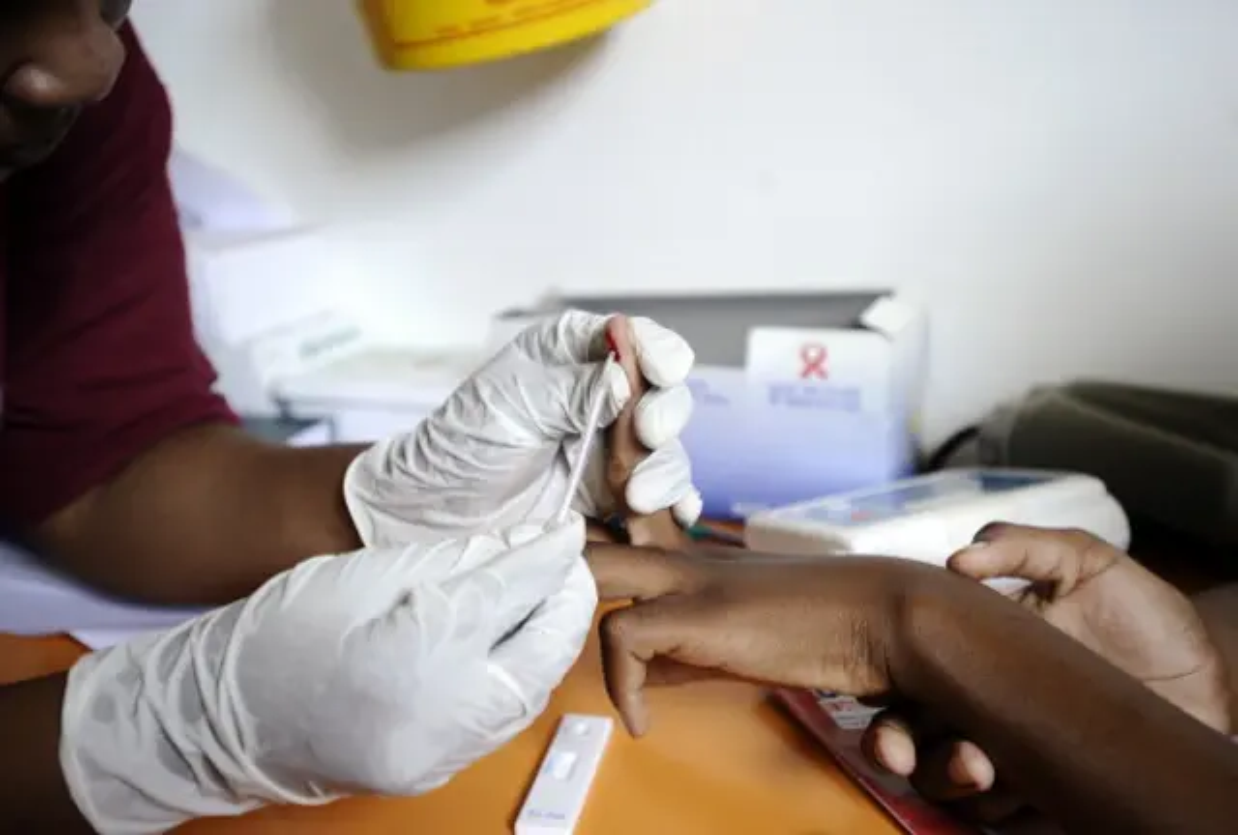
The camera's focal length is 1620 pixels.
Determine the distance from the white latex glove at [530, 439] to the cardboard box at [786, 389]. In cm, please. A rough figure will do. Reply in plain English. The distance separating the white latex glove at [530, 439] and the cardboard box at [786, 389] is roughly 18 cm.
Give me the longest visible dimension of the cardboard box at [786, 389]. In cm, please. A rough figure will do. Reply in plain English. In real life, the cardboard box at [786, 389] is about 21 cm long.
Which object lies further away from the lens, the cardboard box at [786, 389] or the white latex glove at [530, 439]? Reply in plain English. Between the cardboard box at [786, 389] and the white latex glove at [530, 439], the object deeper in the scene is the cardboard box.
